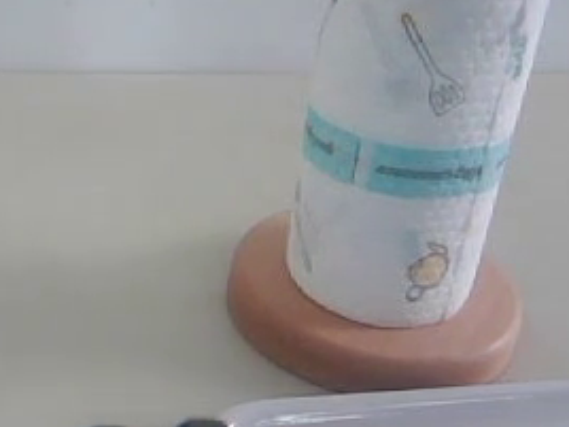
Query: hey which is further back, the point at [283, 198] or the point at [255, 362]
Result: The point at [283, 198].
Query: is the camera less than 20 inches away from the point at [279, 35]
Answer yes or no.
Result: No.
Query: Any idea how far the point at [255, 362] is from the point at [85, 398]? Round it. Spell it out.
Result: Three inches.
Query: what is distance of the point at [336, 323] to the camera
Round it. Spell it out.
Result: Eighteen inches.
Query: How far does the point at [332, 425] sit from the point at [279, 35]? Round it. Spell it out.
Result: Fourteen inches.
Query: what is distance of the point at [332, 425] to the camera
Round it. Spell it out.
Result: Sixteen inches.
